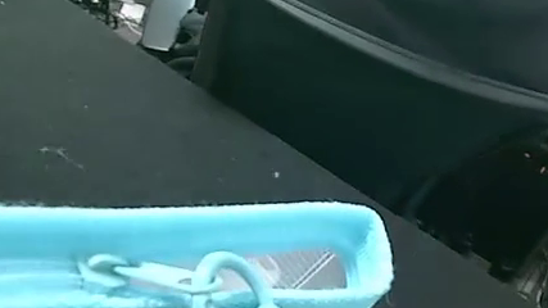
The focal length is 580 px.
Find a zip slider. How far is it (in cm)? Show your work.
Position in the image: (107, 270)
Opposite edges: (78, 266), (220, 289)
Span in the image = √((220 - 78)² + (289 - 266)²) = 144 px
Actual span ≈ 3.1 cm
Depth = focal length · actual span / span in the image = 580 · 3.1 / 144 = 12.5 cm
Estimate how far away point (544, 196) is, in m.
1.300
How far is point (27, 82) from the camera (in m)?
0.497
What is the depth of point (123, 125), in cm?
49.1
